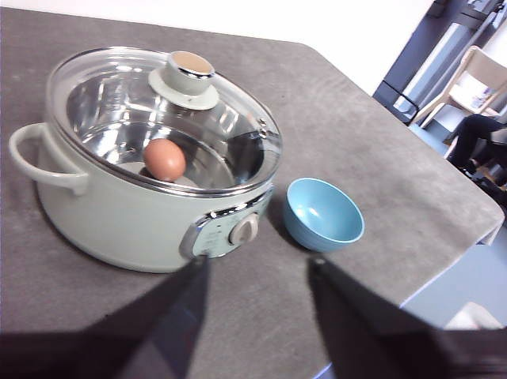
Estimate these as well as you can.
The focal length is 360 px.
the reddish-brown egg at (x=165, y=158) from gripper fingertips (centimetres): 28.4
